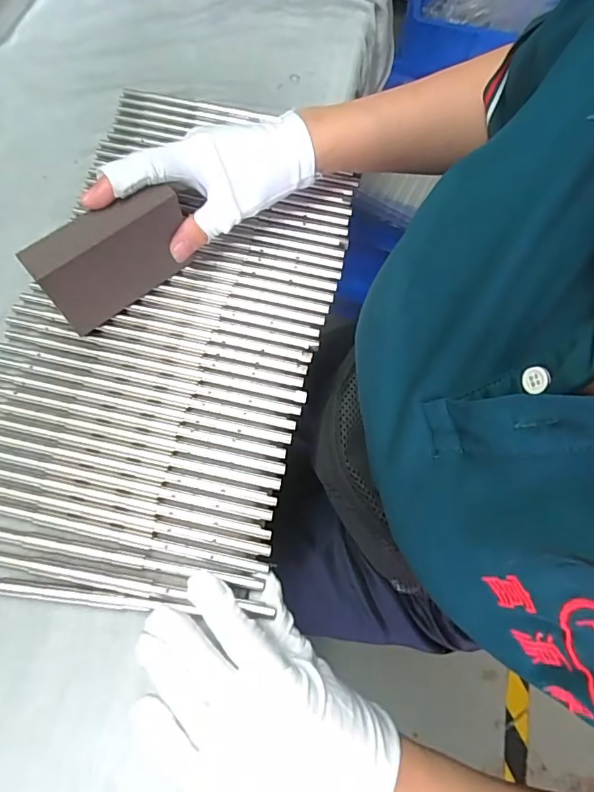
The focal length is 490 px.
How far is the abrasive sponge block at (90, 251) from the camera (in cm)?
32.3
